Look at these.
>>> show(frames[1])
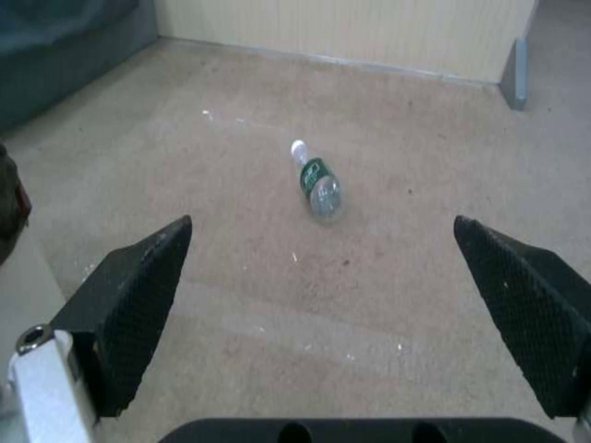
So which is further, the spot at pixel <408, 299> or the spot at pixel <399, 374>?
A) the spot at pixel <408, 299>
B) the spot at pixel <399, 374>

A) the spot at pixel <408, 299>

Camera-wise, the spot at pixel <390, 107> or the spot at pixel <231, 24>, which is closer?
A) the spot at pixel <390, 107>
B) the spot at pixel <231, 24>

A) the spot at pixel <390, 107>

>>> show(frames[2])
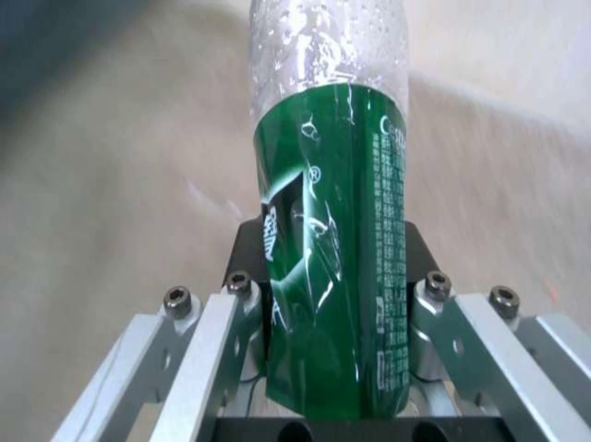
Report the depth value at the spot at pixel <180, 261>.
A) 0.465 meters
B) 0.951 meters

A) 0.465 meters

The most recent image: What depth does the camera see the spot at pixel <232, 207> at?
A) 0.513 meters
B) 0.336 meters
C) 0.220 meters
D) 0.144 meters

A) 0.513 meters

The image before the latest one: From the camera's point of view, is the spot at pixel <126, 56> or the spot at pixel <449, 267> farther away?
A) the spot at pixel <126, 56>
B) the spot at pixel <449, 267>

A) the spot at pixel <126, 56>

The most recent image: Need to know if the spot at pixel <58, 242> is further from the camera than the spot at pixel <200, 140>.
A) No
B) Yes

A) No

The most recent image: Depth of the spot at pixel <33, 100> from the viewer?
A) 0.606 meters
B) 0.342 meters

A) 0.606 meters

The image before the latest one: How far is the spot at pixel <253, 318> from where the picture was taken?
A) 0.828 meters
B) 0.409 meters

B) 0.409 meters

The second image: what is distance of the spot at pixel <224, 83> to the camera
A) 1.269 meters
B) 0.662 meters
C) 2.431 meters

B) 0.662 meters

